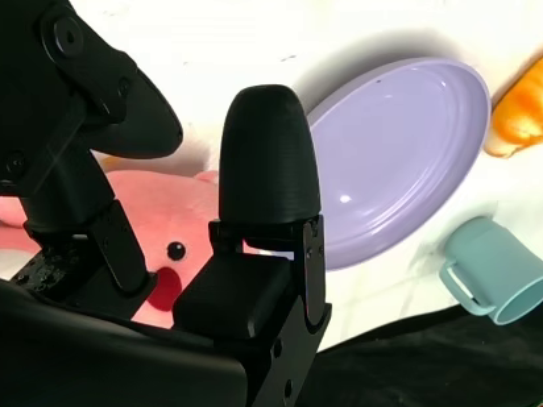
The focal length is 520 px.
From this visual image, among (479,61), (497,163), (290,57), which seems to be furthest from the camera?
(497,163)

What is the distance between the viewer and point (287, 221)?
127 mm

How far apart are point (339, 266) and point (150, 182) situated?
204mm

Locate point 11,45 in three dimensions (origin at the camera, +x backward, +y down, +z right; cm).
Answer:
(-7.6, -2.3, -3.8)

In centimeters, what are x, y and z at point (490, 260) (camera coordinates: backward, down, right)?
(-52.3, 5.7, 22.0)

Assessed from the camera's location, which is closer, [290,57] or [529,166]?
[290,57]

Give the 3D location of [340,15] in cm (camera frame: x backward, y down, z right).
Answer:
(-31.7, -11.1, 4.1)

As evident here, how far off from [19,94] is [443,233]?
1.725 ft

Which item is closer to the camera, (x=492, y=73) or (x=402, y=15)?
(x=402, y=15)

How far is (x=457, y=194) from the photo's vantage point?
1.687ft

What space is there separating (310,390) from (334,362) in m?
0.07

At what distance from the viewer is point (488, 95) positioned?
1.277 ft

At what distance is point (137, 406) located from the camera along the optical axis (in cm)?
6.8

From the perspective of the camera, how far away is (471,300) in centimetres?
52.2

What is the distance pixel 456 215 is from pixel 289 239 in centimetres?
44.9

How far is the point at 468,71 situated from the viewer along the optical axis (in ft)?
1.19

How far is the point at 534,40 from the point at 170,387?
0.44m

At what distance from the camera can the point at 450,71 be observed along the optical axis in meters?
0.36

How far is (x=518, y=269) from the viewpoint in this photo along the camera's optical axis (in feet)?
1.66

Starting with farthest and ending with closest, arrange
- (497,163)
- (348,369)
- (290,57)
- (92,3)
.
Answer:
(348,369)
(497,163)
(290,57)
(92,3)

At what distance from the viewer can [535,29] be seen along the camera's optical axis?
410 mm

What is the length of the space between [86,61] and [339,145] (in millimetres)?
307

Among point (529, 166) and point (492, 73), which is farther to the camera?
point (529, 166)
